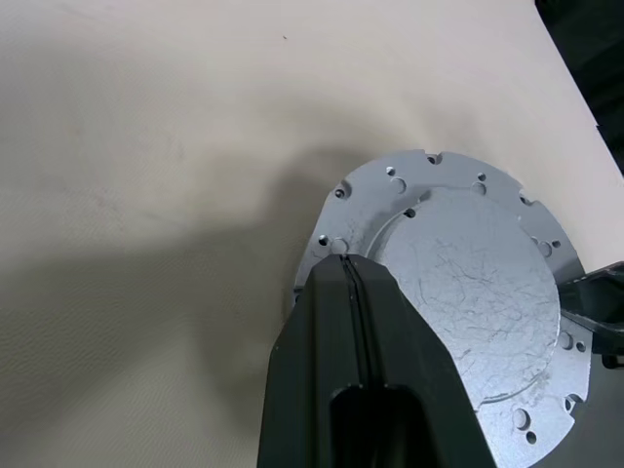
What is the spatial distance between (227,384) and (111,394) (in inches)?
1.17

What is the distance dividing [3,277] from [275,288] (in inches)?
2.78

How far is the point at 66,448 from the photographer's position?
0.083m

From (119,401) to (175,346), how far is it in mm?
18

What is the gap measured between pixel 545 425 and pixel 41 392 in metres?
0.124

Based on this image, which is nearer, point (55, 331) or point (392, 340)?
point (392, 340)

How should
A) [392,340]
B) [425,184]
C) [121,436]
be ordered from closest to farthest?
[392,340]
[121,436]
[425,184]

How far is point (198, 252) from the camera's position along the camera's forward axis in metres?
0.116

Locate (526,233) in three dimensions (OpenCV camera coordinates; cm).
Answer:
(6.5, -0.1, 11.6)

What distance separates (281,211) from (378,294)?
71 mm

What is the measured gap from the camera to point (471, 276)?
106 mm

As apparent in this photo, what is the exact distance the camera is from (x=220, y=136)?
13.4 centimetres

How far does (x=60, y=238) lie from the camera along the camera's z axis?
0.319 feet

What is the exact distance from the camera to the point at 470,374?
9.7cm

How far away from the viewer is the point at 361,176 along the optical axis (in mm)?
121

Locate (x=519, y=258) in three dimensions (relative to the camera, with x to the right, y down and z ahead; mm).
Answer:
(61, 6, 112)

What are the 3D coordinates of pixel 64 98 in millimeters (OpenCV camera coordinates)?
(-72, -40, 109)

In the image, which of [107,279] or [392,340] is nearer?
[392,340]

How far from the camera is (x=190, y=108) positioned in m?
0.132

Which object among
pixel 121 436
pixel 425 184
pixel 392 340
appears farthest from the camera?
pixel 425 184

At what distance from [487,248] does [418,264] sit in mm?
23

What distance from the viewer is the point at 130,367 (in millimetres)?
96
